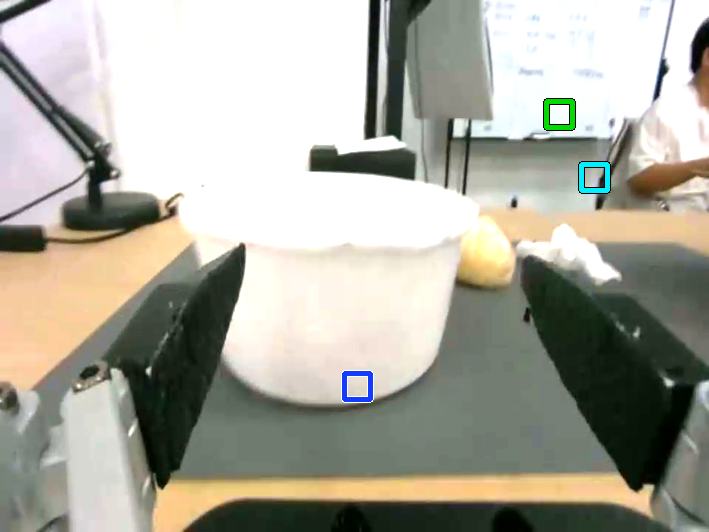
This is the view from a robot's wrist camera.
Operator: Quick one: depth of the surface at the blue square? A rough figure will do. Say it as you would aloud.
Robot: Twenty-four centimetres
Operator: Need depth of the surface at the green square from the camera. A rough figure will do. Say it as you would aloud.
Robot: Two hundred seventy-nine centimetres
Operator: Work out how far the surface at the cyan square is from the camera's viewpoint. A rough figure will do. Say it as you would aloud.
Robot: Three hundred seven centimetres
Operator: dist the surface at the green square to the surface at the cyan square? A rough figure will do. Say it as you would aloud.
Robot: Sixty-four centimetres
